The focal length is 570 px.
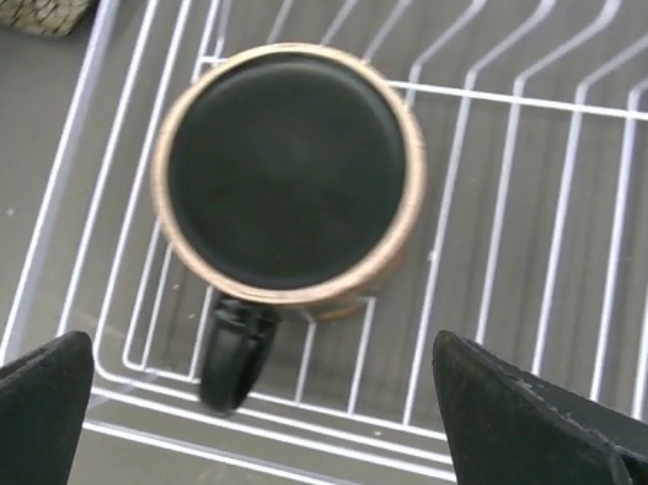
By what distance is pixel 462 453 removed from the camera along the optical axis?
12.8cm

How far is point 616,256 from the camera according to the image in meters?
0.328

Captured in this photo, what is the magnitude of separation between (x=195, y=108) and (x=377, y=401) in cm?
19.0

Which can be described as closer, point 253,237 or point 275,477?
point 253,237

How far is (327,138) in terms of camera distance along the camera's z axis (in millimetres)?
218

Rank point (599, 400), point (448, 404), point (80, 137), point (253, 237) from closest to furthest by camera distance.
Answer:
point (448, 404) < point (253, 237) < point (599, 400) < point (80, 137)

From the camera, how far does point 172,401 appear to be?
1.088 ft

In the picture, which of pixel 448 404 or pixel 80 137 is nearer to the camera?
pixel 448 404

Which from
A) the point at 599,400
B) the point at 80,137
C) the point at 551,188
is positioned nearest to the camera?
the point at 599,400

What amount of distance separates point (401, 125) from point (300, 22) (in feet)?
0.639

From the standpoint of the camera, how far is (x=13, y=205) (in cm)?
36.8

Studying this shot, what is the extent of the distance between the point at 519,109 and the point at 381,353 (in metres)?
0.166

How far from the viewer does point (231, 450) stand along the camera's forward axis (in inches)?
12.75

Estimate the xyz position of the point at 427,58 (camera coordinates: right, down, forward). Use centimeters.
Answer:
(6.3, -11.3, 36.2)

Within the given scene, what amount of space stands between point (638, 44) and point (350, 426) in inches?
10.93

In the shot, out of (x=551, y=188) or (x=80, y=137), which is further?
(x=80, y=137)

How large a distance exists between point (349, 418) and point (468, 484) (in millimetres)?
203

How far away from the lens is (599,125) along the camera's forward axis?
345 millimetres

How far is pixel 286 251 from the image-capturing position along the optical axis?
0.209m

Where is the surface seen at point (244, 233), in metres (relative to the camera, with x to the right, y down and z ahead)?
(-0.030, -0.003, 0.212)

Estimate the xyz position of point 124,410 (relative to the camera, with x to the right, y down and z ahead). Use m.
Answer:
(-0.122, 0.102, 0.334)

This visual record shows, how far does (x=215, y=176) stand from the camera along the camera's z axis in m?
0.217

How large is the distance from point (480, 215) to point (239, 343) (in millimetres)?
178
